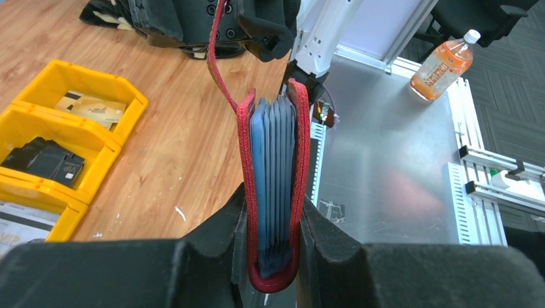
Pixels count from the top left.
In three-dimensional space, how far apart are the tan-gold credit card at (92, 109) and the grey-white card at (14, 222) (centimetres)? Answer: From the tan-gold credit card at (92, 109) to the grey-white card at (14, 222) it is 24.6 centimetres.
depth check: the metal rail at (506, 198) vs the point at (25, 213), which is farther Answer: Of the metal rail at (506, 198) and the point at (25, 213), the more remote from the camera is the metal rail at (506, 198).
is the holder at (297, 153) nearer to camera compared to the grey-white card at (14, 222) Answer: Yes.
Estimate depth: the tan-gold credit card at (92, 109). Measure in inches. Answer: The depth of the tan-gold credit card at (92, 109) is 23.1 inches.
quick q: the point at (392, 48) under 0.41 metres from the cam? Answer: No.
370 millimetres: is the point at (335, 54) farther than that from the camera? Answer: Yes.
